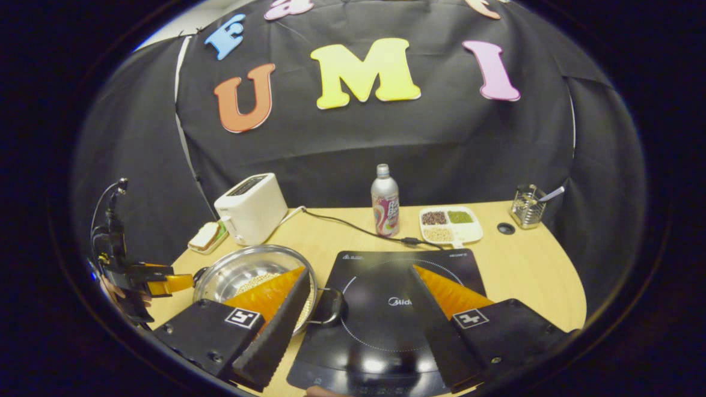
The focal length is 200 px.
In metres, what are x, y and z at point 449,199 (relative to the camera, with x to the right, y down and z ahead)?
(0.358, 0.006, 0.655)

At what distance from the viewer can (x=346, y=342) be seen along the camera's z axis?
0.645 ft

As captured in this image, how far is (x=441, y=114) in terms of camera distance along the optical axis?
531 millimetres

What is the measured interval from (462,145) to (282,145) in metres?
0.656

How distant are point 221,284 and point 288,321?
359 millimetres

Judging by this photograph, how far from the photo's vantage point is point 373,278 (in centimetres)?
30.7

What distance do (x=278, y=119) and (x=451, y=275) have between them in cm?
75.6

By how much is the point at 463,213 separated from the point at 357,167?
39.6 cm

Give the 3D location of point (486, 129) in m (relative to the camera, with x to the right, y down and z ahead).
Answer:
(0.458, -0.269, 0.505)

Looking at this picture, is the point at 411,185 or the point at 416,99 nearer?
the point at 416,99

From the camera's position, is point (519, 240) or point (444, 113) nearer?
point (519, 240)

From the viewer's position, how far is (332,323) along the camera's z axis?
0.224 m

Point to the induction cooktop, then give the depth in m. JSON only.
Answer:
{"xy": [391, 312], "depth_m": 0.236}

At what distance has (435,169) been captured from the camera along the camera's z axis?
619mm

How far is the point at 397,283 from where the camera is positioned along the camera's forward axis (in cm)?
28.8

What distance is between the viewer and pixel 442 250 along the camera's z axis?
0.333 meters

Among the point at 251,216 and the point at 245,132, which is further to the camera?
the point at 245,132

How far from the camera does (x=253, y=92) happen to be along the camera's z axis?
598mm
